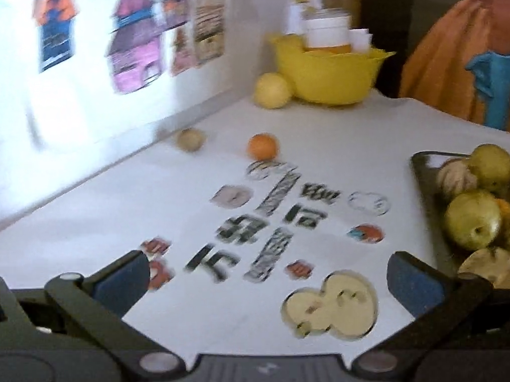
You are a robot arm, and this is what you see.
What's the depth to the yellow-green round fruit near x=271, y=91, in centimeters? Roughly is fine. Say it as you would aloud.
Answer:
fifty-seven centimetres
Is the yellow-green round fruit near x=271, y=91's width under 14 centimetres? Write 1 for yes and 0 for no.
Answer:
1
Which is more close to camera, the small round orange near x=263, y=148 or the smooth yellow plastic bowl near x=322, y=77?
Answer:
the small round orange
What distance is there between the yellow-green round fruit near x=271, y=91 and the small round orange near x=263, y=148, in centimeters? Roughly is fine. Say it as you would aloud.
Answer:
eighteen centimetres
